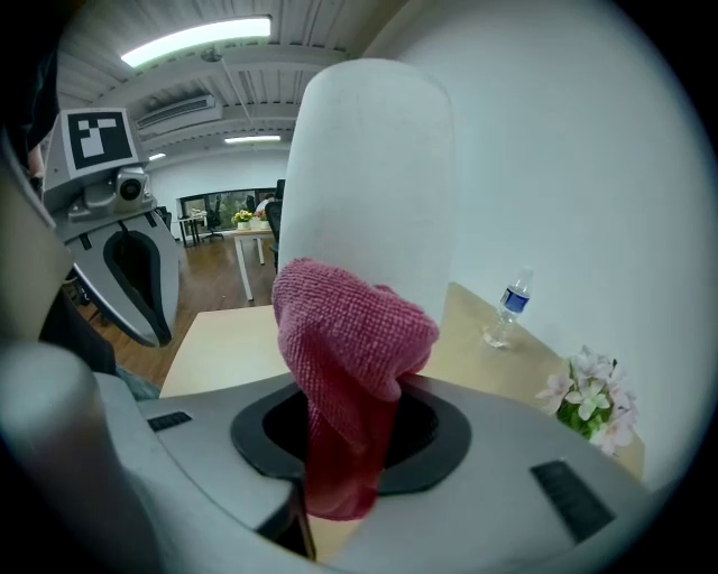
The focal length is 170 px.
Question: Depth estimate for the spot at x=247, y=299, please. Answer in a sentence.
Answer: It's roughly 172.2 cm from the lens.

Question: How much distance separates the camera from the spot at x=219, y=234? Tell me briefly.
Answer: 388.4 cm, roughly.

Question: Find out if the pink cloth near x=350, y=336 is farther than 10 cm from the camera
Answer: no

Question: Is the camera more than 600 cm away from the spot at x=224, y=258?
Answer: no

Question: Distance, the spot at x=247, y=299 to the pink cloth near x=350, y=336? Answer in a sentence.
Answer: My estimate is 205.4 cm.

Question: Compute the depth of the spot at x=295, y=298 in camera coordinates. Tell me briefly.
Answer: Approximately 7.1 cm.

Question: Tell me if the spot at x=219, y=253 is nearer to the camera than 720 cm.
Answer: yes

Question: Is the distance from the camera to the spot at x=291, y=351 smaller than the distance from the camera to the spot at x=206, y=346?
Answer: yes

